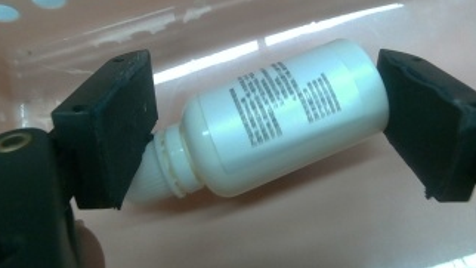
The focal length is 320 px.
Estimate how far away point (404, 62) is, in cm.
8.2
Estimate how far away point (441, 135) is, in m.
0.07
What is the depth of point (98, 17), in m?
0.11
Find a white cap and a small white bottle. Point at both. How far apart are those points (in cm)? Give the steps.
White cap: pixel (164, 178), depth ≈ 8.3 cm
Small white bottle: pixel (302, 108), depth ≈ 7.7 cm
Offset in the image plane ≈ 3.9 cm
Depth offset = 8.3 − 7.7 = 0.6 cm
Straight-line distance = √(offset in the image plane² + depth offset²) = √(3.9² + 0.6²) = 3.9 cm
